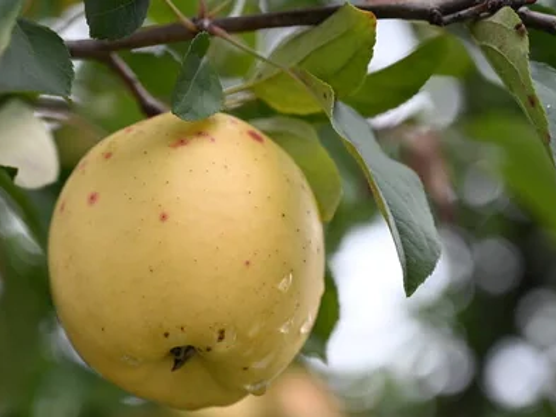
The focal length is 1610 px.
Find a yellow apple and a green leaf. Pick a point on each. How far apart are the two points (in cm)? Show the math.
Yellow apple: at (187, 260), depth ~ 40.6 cm
Green leaf: at (386, 187), depth ~ 41.2 cm
Difference in the image plane ~ 5.4 cm
Depth difference = 41.2 - 40.6 = 0.6 cm
Total distance = sqrt(difference in the image plane**2 + depth difference**2) = sqrt(5.4**2 + 0.6**2) = 5.4 cm
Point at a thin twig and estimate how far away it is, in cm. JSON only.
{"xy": [135, 86], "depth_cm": 47.7}
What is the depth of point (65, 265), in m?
0.42
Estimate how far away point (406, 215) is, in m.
0.41
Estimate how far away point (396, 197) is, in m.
0.41
